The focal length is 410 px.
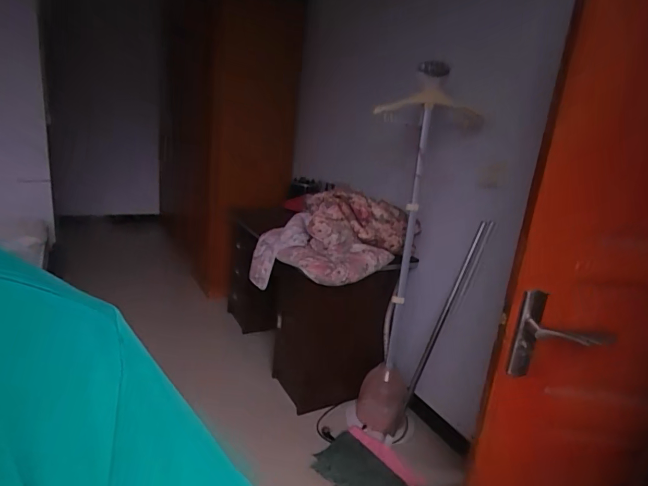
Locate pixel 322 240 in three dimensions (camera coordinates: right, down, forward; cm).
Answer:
(-0.8, -1.3, 187.0)

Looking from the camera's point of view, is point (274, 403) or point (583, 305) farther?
point (274, 403)

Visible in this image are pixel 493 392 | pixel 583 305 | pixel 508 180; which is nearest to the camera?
pixel 583 305

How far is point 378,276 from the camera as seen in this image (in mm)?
2064

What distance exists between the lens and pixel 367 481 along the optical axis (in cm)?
159.7

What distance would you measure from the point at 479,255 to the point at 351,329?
74.3cm

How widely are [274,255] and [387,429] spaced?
938mm

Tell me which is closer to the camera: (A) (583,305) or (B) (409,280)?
(A) (583,305)

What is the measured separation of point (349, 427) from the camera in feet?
6.089

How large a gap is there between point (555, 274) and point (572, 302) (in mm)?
68

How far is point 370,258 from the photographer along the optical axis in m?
1.818

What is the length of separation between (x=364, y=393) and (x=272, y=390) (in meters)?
0.505

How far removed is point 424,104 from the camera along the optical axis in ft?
5.275

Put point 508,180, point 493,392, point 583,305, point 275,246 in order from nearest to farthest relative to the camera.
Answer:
point 583,305
point 493,392
point 508,180
point 275,246

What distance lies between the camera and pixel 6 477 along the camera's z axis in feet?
0.397

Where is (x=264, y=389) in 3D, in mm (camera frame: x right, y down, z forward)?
(-307, 753, 2122)

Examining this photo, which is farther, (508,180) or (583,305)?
(508,180)

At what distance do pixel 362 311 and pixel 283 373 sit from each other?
1.761 ft

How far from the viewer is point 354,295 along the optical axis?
215.8 cm

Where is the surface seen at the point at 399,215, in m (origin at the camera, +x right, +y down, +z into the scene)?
(0.361, -0.131, 1.976)

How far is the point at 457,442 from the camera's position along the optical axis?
1.802 m

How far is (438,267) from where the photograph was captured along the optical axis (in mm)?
1966

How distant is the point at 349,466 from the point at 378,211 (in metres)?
1.079
